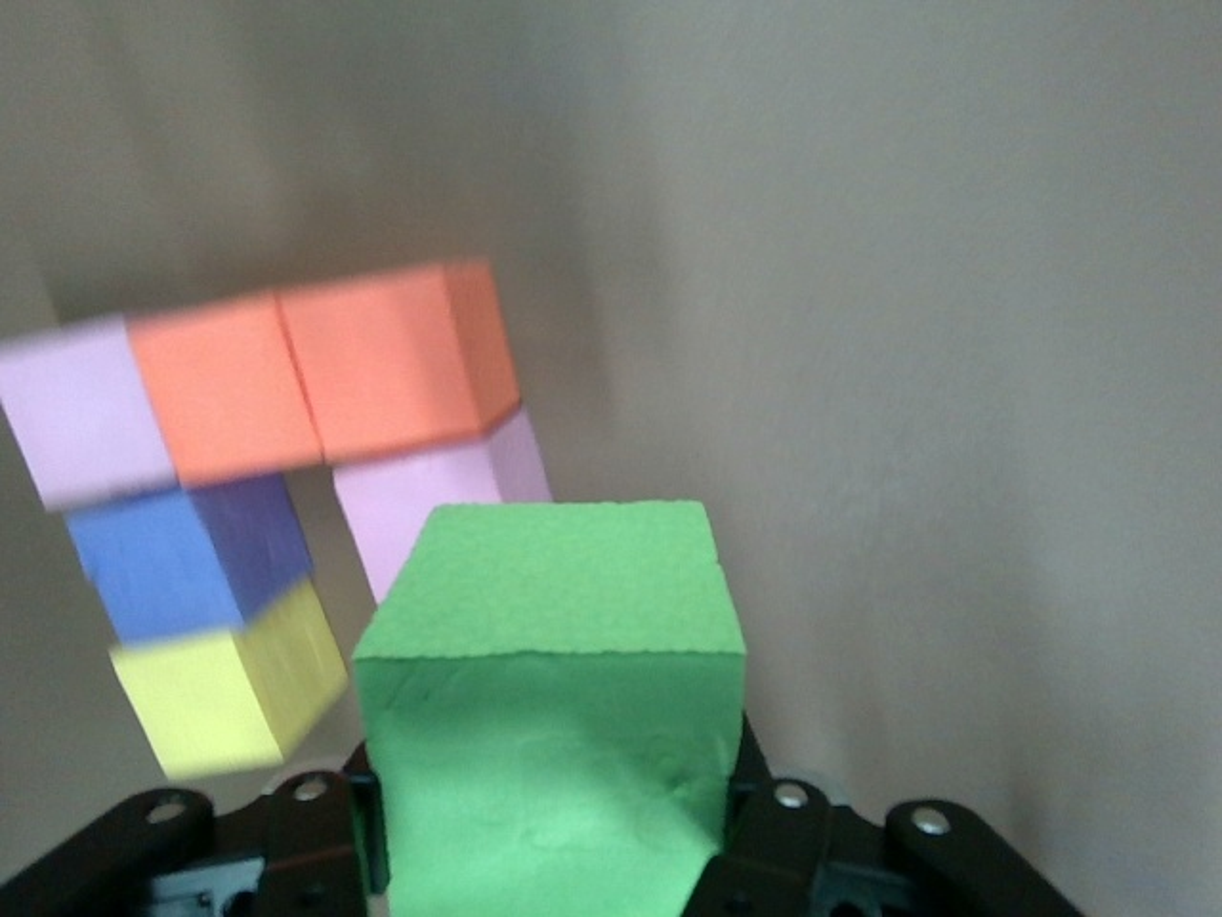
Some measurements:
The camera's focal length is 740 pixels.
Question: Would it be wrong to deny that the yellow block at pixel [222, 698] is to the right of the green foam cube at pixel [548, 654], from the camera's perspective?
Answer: no

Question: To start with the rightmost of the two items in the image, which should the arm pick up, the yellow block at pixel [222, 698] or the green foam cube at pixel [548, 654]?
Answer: the green foam cube

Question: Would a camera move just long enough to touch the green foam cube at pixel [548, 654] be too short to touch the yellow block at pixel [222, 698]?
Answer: yes

